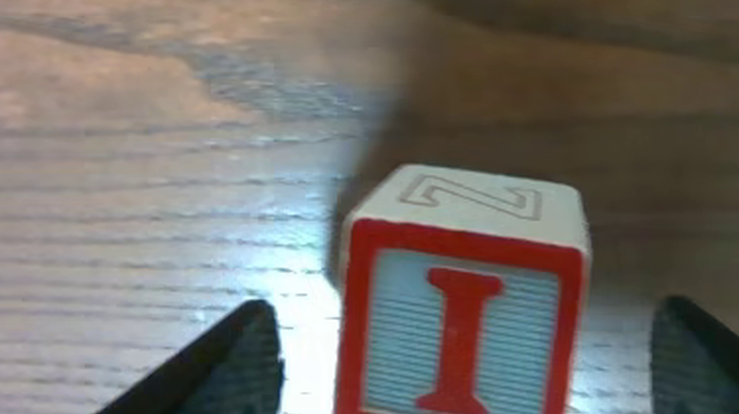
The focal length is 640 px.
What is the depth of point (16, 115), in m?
0.12
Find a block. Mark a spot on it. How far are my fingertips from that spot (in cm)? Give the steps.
Where the fingertips would meet: pixel (456, 350), depth ≈ 9.5 cm
Block: pixel (466, 247), depth ≈ 7.7 cm
Forward = object depth − fingertip depth = 7.7 − 9.5 = -1.8 cm
Right of the fingertips ≈ 0.1 cm
Down from the fingertips ≈ -1.9 cm
Distance = √(forward² + right² + down²) = √((-1.8)² + 0.1² + (-1.9)²) = 2.6 cm
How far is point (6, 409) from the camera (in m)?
0.12
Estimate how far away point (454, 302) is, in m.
0.08
